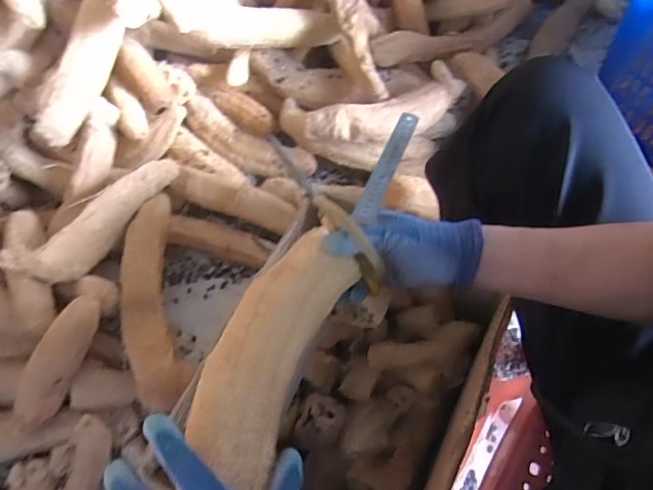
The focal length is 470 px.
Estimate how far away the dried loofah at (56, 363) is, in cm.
68.4
